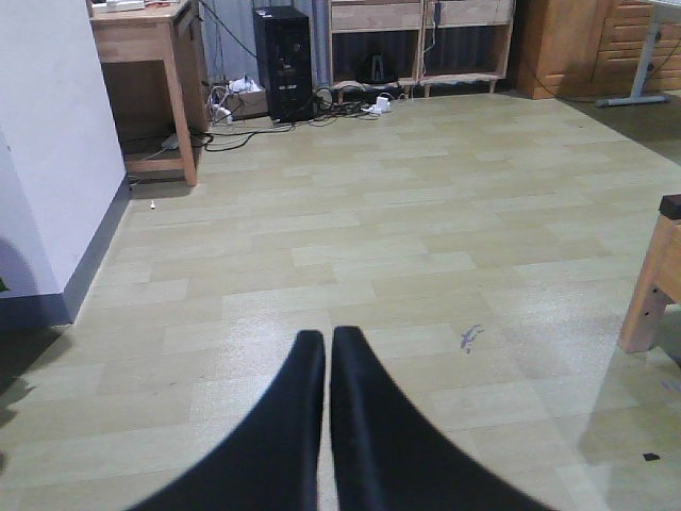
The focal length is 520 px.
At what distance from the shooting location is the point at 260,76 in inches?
129.42

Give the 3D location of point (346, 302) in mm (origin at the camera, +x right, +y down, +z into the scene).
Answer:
(54, 209, 1603)

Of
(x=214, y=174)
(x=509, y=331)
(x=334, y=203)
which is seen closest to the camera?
(x=509, y=331)

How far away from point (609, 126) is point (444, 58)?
1203mm

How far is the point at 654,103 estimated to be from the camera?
3.253m

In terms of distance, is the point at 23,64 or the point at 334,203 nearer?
the point at 23,64

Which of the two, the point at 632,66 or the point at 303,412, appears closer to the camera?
the point at 303,412

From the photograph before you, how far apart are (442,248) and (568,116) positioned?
5.792ft

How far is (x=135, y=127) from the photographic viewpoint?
9.956 ft

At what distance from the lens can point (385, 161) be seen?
102.04 inches

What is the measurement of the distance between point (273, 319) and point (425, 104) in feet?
7.525

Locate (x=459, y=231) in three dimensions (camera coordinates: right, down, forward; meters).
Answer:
(0.486, -0.011, 1.960)

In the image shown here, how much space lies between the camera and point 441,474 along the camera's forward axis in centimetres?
6.5

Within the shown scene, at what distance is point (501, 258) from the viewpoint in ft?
5.881

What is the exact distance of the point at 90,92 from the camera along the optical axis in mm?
1913

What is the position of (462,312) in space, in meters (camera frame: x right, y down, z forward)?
(0.391, 0.228, 1.542)

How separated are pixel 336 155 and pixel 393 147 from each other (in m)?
0.309

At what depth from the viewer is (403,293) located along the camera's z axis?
163.2 cm

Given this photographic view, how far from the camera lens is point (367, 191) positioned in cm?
229.5

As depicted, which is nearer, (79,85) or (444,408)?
(444,408)

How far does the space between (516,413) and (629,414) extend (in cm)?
25.2

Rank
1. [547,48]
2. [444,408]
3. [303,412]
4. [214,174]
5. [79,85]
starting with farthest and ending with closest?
[547,48] > [214,174] > [79,85] > [444,408] > [303,412]

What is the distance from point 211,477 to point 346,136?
115.34 inches
